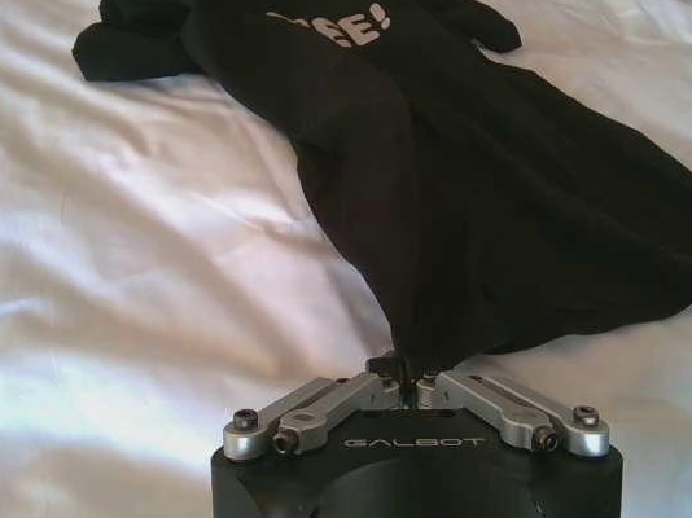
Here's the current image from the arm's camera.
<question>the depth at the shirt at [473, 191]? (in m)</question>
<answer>The camera is 0.414 metres from the shirt at [473, 191].</answer>
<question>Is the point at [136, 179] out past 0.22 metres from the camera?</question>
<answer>Yes</answer>
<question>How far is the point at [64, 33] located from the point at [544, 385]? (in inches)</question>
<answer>Best guess: 22.5 inches.</answer>
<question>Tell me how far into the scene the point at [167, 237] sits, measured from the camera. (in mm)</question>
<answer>The depth is 356 millimetres.</answer>
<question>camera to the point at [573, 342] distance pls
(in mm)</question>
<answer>I'd say 326 millimetres.</answer>
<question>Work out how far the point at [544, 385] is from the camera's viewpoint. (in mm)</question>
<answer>Looks like 302 millimetres.</answer>
